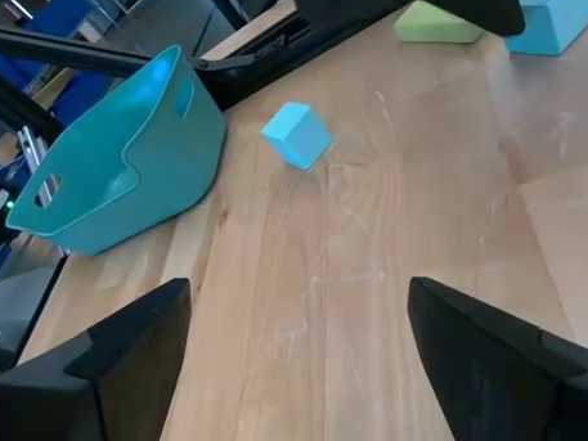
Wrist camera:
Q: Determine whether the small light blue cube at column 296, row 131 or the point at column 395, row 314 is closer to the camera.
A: point at column 395, row 314
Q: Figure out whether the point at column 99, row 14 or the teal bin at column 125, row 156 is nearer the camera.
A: teal bin at column 125, row 156
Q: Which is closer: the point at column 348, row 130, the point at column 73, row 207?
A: point at column 348, row 130
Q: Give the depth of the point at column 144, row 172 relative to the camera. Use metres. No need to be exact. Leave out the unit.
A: 0.30
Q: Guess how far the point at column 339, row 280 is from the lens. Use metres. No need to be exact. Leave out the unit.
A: 0.21
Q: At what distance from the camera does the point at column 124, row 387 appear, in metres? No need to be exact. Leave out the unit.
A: 0.07
